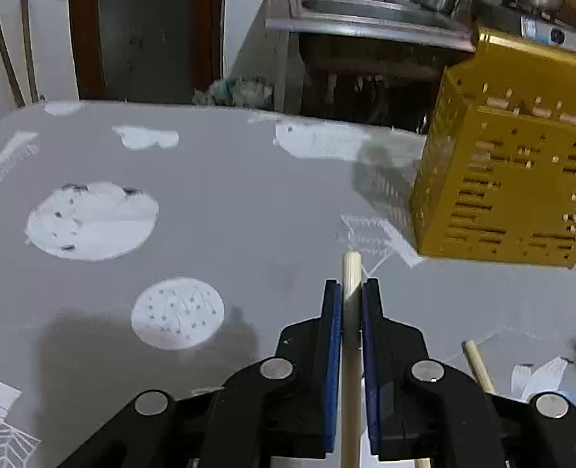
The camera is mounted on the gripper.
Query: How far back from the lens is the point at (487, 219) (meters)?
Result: Approximately 0.269 m.
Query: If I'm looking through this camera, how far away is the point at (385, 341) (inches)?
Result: I'd say 3.3 in.
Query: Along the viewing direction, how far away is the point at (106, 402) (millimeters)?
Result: Its depth is about 198 mm.
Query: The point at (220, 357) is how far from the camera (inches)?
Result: 9.0 in from the camera.
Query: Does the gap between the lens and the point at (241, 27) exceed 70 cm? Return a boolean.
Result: True
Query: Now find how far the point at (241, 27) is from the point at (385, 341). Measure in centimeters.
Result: Just about 151.6 cm.
